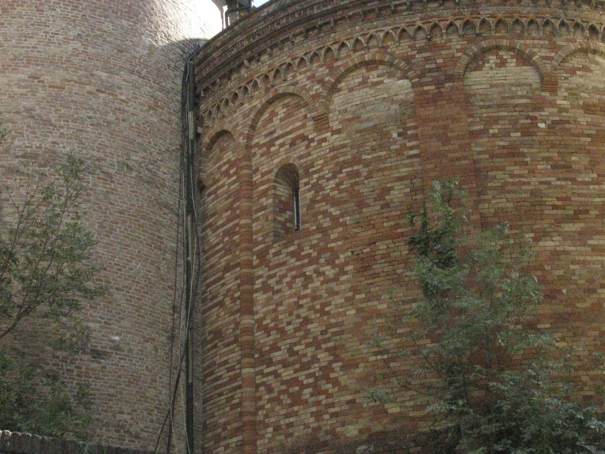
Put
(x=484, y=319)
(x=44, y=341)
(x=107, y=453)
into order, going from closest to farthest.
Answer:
1. (x=107, y=453)
2. (x=484, y=319)
3. (x=44, y=341)

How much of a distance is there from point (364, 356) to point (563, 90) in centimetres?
497

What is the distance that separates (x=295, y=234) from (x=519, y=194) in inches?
133

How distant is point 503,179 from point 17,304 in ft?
23.0

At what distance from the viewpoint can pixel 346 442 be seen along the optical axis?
13.0 meters

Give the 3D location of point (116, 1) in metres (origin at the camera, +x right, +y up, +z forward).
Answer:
(-3.22, 3.90, 17.05)

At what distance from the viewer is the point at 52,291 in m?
12.9

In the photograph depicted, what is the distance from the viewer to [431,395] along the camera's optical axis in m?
12.2

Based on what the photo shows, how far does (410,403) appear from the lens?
1272cm

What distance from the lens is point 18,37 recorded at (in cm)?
1617

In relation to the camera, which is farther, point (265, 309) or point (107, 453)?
point (265, 309)

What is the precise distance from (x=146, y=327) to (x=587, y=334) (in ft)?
21.8

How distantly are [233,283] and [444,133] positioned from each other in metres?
4.06

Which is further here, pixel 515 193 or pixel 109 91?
pixel 109 91

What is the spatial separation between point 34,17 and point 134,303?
5.11 metres

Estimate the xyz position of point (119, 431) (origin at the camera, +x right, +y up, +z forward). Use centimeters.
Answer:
(-265, -296, 1435)

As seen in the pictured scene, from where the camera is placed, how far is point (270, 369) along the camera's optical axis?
1426 centimetres

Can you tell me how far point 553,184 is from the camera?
13.7 metres

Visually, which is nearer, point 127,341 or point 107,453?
point 107,453

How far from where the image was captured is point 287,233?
1516 cm

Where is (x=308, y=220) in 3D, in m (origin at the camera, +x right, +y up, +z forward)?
(0.10, 0.10, 14.65)

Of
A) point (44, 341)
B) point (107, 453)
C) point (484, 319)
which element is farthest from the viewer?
point (44, 341)

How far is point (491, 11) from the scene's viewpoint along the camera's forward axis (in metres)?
14.7
